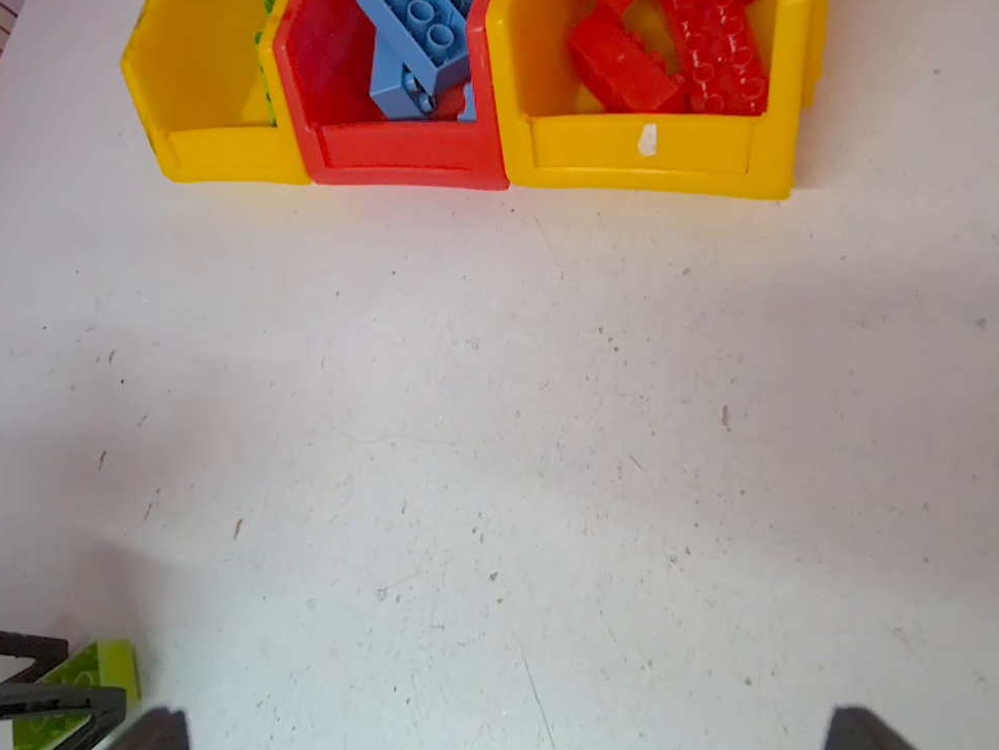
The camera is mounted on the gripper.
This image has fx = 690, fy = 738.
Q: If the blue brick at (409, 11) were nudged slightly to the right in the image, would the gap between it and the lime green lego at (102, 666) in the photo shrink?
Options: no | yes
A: no
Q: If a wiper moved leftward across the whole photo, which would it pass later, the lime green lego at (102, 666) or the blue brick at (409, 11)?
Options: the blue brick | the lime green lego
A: the lime green lego
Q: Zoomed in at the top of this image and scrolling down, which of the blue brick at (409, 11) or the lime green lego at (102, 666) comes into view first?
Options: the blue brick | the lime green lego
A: the blue brick
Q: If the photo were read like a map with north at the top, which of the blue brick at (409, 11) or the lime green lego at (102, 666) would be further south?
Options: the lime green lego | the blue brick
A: the lime green lego
